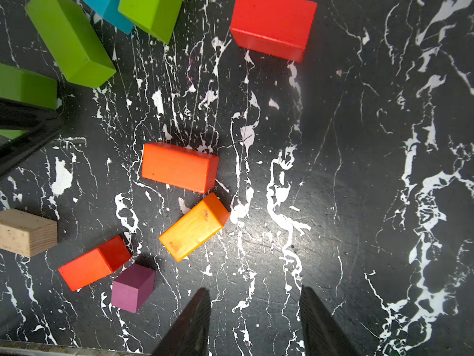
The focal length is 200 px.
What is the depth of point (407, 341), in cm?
21.4
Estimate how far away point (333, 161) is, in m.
0.187
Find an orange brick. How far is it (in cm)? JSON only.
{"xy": [194, 226], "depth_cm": 18.4}
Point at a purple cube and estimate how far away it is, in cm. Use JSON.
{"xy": [133, 289], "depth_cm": 20.7}
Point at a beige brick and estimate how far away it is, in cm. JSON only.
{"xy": [19, 232], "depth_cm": 21.1}
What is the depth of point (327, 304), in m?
0.217
